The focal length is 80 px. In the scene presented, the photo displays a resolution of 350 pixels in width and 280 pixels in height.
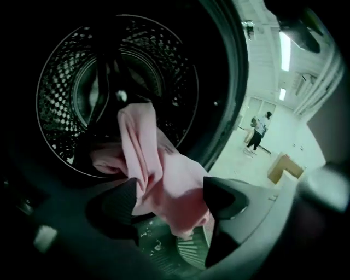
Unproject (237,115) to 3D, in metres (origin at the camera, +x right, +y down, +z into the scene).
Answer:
(0.181, -0.070, 0.196)

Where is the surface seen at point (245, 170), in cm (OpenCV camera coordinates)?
(145.5, 62.5, 130.7)

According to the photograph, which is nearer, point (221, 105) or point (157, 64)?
point (221, 105)

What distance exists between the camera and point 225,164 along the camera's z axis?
1.385 metres

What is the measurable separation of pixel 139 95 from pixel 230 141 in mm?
2945

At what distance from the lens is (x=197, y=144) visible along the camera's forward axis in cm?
22.0

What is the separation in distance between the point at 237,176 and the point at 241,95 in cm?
152.7

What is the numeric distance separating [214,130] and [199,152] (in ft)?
0.229

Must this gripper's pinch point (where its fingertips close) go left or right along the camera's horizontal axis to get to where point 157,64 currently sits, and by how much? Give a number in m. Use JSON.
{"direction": "left", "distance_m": 0.094}

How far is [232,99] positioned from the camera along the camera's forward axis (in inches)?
5.81

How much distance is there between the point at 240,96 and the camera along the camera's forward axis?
0.532ft

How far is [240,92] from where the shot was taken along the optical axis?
153 mm

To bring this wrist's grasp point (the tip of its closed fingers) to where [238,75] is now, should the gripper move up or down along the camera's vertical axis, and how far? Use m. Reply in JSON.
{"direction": "up", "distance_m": 0.182}

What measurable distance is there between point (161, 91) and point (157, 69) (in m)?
0.137

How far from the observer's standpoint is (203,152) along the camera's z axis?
20.6 centimetres

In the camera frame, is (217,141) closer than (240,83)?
No

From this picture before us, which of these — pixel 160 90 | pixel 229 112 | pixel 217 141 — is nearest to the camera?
pixel 229 112

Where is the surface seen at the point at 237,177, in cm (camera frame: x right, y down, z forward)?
(107.8, 63.8, 111.2)

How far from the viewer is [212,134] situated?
191 millimetres

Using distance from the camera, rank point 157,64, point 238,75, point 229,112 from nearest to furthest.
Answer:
point 238,75 → point 229,112 → point 157,64

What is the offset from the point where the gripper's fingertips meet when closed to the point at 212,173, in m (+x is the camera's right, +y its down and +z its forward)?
(0.585, 0.458, 1.008)

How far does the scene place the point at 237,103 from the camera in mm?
175

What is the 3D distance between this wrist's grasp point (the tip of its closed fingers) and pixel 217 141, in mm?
171

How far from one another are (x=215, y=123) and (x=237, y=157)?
7.272 feet

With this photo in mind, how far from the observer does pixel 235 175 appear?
115.7 cm

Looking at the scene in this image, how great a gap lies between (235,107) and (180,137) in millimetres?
186

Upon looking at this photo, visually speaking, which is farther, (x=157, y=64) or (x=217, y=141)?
(x=157, y=64)
